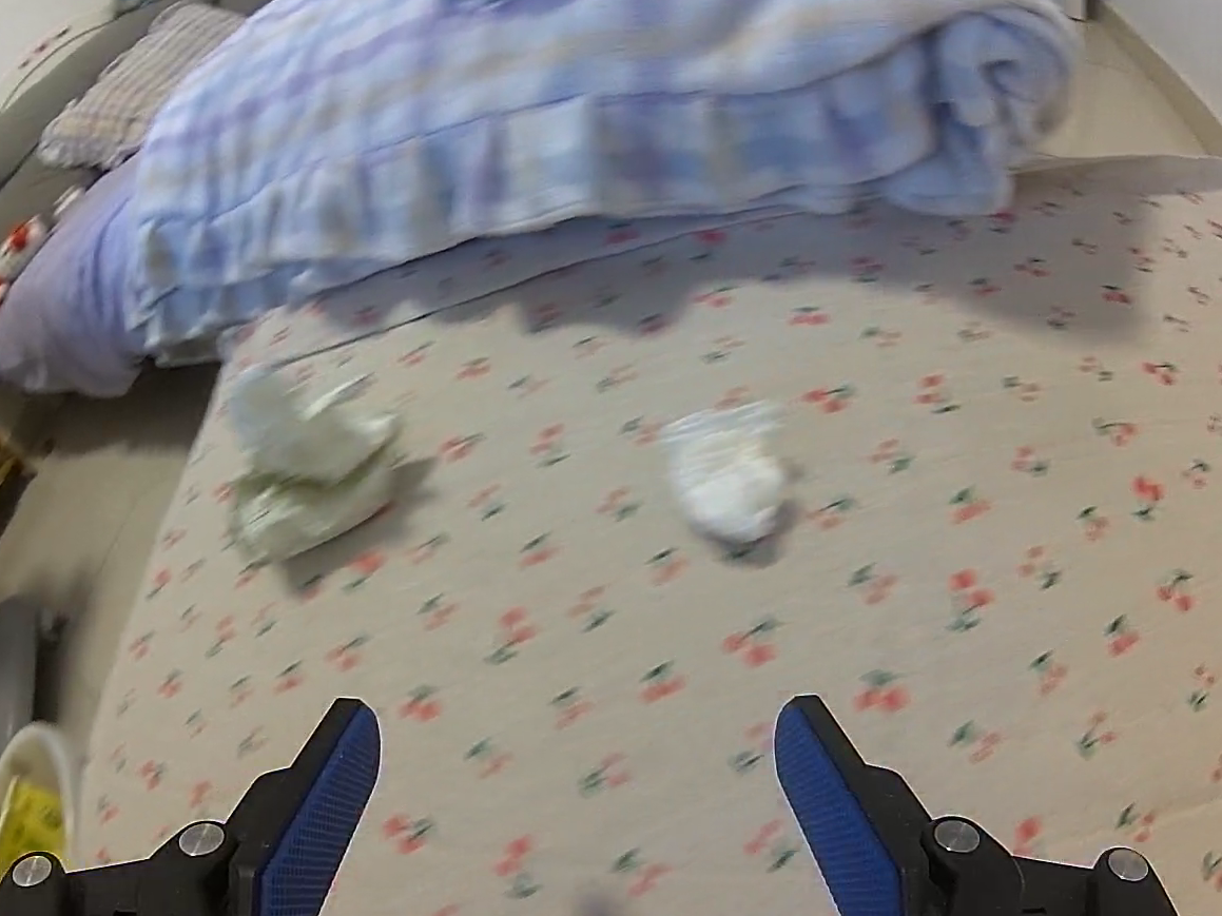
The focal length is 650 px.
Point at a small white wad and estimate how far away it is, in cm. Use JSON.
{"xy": [729, 472], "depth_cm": 20.4}
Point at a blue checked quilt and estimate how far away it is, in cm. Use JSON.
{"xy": [628, 61], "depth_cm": 20.8}
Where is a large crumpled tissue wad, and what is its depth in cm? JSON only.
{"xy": [312, 472], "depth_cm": 24.1}
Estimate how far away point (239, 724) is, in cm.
24.1
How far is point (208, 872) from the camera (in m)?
0.064
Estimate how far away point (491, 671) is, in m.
0.217
